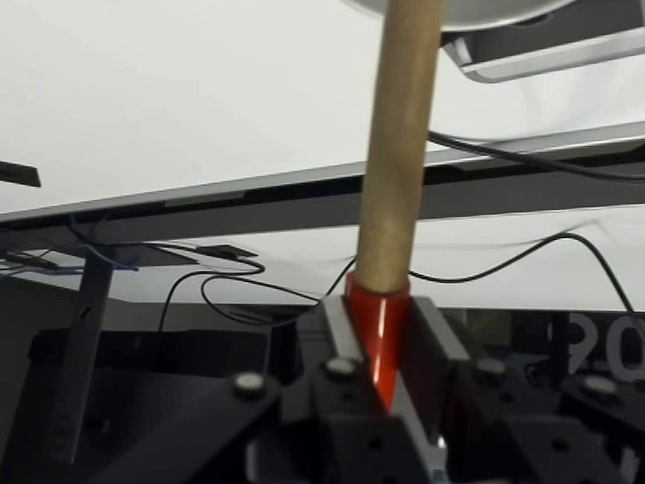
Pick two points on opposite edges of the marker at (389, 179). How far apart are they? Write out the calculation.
Actual size ≈ 1.4 cm
Edges: (364, 176), (422, 183)
Size in pixels = √((422 − 364)² + (183 − 176)²) = 58 px
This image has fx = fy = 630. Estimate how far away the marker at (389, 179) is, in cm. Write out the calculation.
Distance from the camera = focal length × actual size ÷ size in pixels = 630 × 1.4 ÷ 58 = 15.2 cm
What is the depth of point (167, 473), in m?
0.096
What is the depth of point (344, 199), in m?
0.780
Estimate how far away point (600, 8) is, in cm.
32.6
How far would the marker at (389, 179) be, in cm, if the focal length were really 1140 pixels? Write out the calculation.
Distance from the camera = focal length × actual size ÷ size in pixels = 1140 × 1.4 ÷ 58 = 27.5 cm
